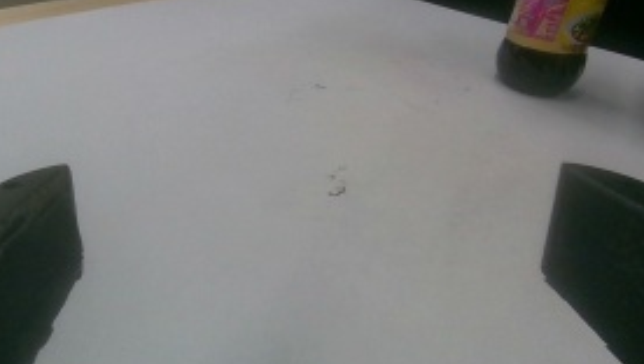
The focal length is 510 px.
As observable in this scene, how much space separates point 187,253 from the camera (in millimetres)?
214

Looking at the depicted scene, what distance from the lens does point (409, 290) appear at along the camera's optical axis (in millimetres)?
221

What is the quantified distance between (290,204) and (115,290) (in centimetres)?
9.5

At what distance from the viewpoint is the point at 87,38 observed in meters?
0.378

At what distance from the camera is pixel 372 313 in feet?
0.677

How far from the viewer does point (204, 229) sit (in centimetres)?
22.7

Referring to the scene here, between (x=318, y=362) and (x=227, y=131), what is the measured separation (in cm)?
16.0

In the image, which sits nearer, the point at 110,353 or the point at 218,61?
the point at 110,353

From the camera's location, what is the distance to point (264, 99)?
343 mm

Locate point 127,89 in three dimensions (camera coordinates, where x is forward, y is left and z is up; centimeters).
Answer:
(32.2, 13.0, 6.1)

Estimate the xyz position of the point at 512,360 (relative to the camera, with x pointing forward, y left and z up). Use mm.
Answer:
(202, -70, -66)

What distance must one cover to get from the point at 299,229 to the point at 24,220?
0.175 metres

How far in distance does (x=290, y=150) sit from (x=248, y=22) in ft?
0.748

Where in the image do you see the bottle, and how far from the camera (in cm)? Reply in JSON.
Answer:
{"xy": [556, 12], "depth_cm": 39.0}

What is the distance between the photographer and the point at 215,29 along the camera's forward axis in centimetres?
44.2

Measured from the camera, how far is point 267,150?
0.290 meters

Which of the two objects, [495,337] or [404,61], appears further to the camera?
[404,61]

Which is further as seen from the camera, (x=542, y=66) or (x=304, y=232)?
(x=542, y=66)
